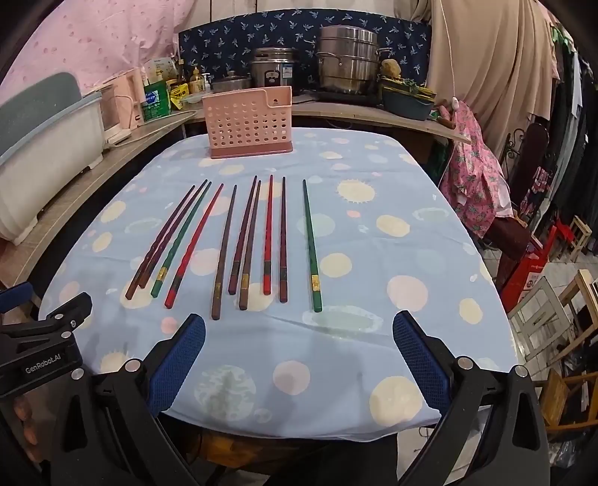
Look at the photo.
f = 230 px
If you measured from the camera, how much farther would the spot at [200, 242] be than the spot at [449, 380]? Tell me briefly. About 0.22 m.
How much further away from here is the spot at [350, 410] than the spot at [155, 379]? Tell me briefly. About 0.09 m.
Depth reading at the spot at [138, 141]? Tell me briefly. Maybe 0.46 m.
hey which is further back, the spot at [461, 280] or the spot at [139, 242]
Tell me briefly. Probably the spot at [139, 242].
What is the direct line distance between the spot at [138, 141] and the spot at [200, 242]? Tell me briefly. Approximately 0.46 m.
Give an estimate of the distance between the spot at [139, 242] and the spot at [461, 280]. Tell me briefly. Just about 0.43 m.
